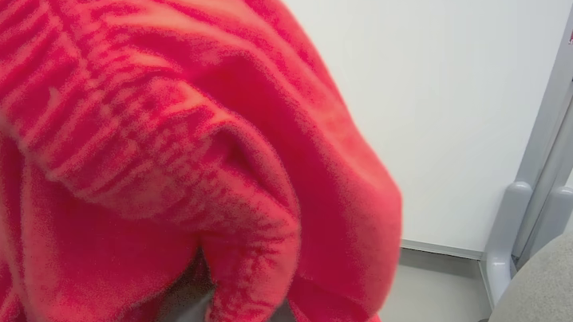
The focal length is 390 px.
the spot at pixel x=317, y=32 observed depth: 722 mm
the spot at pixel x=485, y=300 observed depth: 797 mm
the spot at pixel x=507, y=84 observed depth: 700 mm
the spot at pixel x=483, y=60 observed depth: 695 mm
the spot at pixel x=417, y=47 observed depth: 705 mm
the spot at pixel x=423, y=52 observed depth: 706 mm
